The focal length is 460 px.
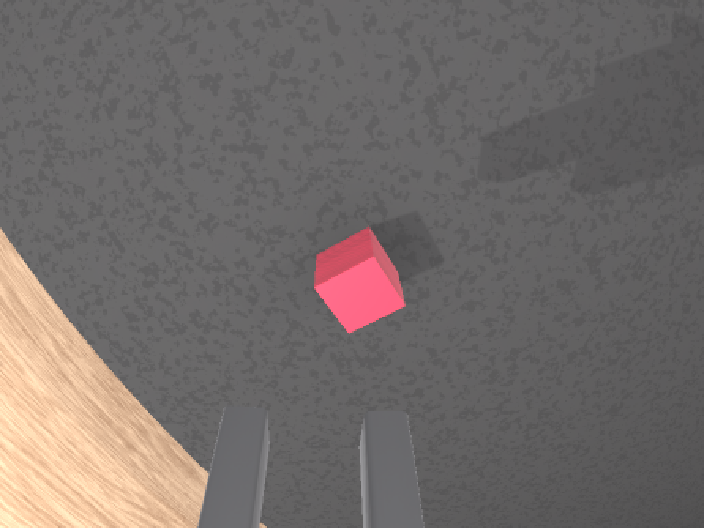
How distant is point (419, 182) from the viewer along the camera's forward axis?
0.754 feet

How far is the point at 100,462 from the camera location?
0.58 m

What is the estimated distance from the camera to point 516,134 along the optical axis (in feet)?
0.71

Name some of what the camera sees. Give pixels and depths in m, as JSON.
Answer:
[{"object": "cube", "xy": [359, 281], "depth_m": 0.220}]

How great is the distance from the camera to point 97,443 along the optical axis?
1.951 feet

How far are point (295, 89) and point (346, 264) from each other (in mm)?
86

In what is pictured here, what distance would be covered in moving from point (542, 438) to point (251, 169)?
0.30 meters

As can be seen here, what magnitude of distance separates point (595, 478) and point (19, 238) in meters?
0.52

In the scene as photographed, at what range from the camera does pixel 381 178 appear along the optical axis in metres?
0.23

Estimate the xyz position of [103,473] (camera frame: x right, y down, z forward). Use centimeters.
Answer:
(-37.4, 31.4, 57.9)

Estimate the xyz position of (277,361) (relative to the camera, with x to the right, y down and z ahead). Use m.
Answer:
(-0.047, 0.062, 0.286)

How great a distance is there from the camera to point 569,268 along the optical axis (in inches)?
10.14

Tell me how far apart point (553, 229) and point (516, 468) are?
0.23m

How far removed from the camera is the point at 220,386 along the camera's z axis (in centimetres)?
29.6

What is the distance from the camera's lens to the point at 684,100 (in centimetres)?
20.5
